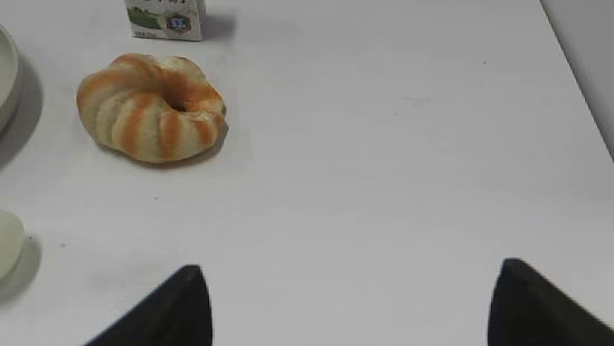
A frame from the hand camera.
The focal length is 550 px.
In this picture, the striped pumpkin is positioned, with respect to the egg, to the right.
Considering only the image's vertical axis, the way the striped pumpkin lies from the egg is up.
